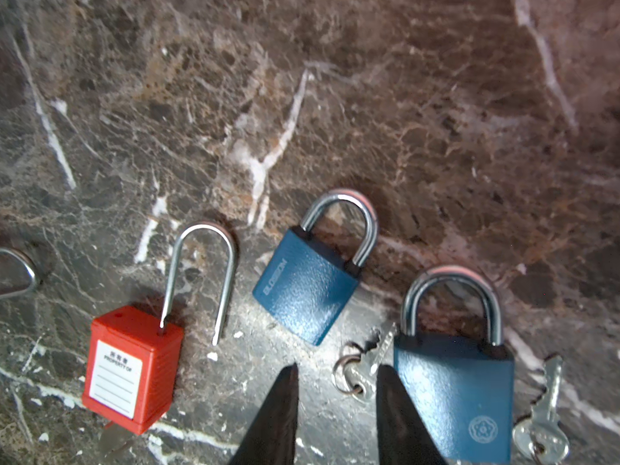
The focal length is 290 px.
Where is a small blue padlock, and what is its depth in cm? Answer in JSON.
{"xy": [304, 288], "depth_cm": 12.3}
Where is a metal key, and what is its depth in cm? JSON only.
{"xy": [539, 436], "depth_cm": 12.0}
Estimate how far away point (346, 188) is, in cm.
12.7
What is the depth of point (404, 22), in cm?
11.7
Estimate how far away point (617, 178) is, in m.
0.106
